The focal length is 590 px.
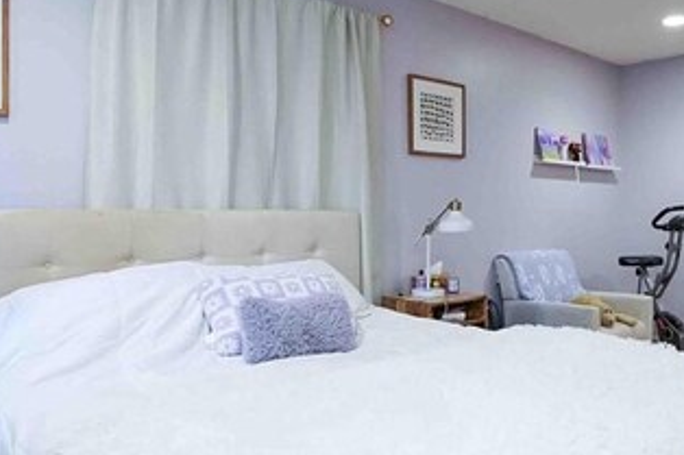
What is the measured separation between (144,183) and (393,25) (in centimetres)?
175

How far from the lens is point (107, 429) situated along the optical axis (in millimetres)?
1402

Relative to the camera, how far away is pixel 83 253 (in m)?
2.52

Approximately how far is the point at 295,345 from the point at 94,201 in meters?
1.07

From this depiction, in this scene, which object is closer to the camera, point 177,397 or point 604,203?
point 177,397

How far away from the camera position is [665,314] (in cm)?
398

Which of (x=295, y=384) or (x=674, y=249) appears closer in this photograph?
(x=295, y=384)

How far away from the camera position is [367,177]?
328cm

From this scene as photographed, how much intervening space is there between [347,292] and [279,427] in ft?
4.52

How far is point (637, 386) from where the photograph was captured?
146 cm

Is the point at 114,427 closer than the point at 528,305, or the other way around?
the point at 114,427

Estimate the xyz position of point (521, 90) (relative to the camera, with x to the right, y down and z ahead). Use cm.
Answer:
(136, -104, 422)

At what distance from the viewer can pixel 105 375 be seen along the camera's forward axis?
1.93m

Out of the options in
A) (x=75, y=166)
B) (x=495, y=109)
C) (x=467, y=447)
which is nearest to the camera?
(x=467, y=447)

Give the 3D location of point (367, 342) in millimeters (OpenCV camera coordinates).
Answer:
(117, 447, 2308)

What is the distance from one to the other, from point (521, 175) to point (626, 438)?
10.8 ft

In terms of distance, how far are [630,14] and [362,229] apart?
2.37m

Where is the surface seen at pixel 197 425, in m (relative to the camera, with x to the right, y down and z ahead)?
(-0.30, 0.44, 1.40)

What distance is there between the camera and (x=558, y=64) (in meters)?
4.47

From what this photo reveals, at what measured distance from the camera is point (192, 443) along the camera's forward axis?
4.21 feet

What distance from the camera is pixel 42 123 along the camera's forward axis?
8.46 ft

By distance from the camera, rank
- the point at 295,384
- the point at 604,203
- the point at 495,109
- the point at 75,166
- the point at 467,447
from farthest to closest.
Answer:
the point at 604,203
the point at 495,109
the point at 75,166
the point at 295,384
the point at 467,447

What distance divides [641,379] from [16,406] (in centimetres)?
167
